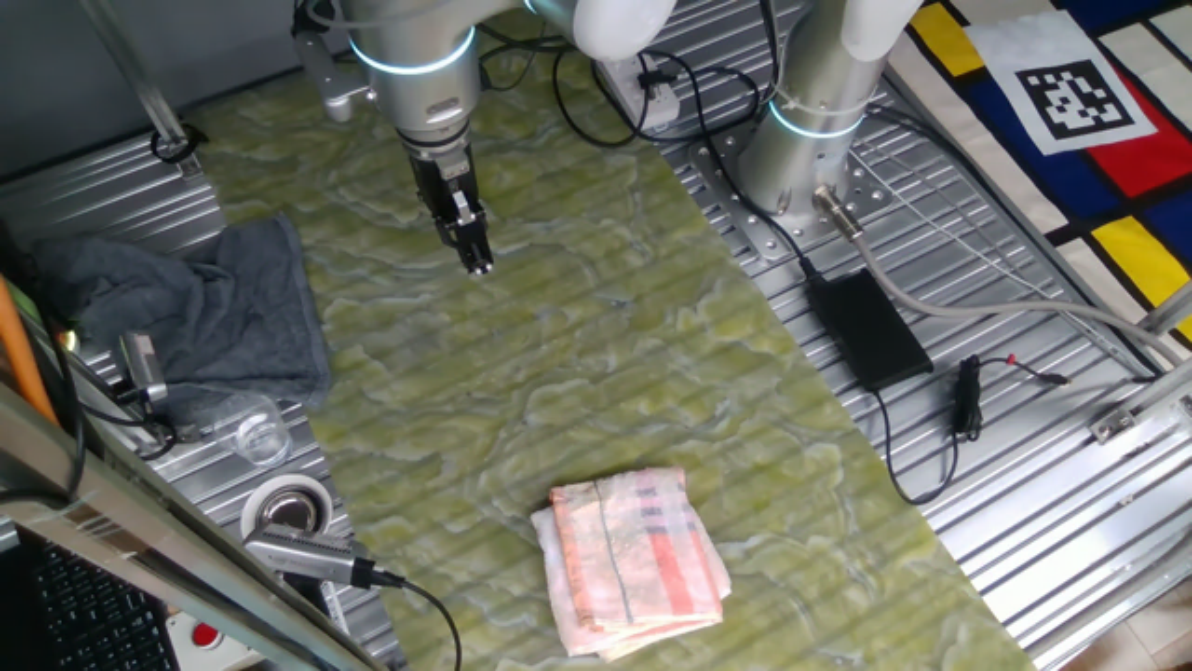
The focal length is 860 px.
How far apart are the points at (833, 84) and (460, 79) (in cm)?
49.2
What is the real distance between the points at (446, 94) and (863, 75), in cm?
52.7
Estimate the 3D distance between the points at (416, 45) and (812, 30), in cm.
50.9
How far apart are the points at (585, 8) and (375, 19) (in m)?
0.157
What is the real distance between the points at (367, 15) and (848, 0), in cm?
51.2
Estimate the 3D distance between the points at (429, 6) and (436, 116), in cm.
11.4
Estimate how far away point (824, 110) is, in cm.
104.2
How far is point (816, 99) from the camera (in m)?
1.030
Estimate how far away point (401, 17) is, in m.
0.631
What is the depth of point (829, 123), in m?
1.061
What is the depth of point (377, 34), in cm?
64.7
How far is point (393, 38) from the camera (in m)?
0.648
